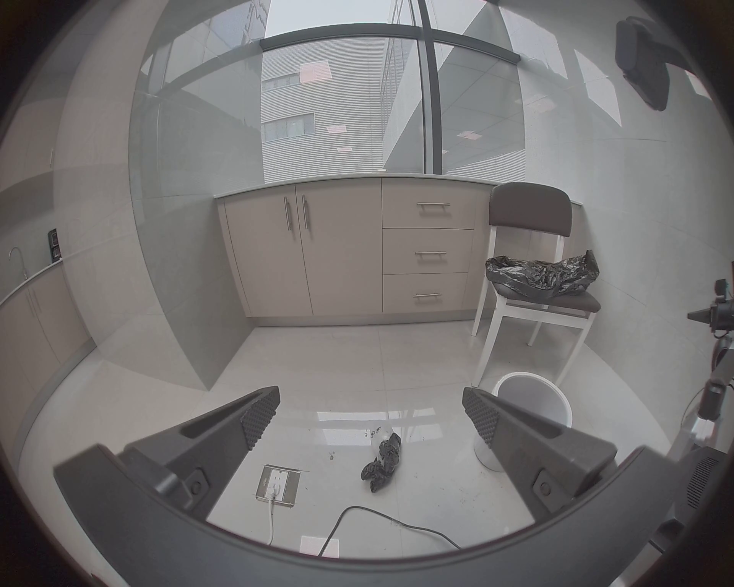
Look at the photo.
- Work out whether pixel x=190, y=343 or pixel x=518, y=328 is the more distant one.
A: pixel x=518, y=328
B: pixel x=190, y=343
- A
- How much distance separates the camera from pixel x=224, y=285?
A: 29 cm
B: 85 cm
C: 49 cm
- B
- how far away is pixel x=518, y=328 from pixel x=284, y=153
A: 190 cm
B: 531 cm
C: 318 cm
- A
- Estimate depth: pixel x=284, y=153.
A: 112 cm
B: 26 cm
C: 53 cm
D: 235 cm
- A
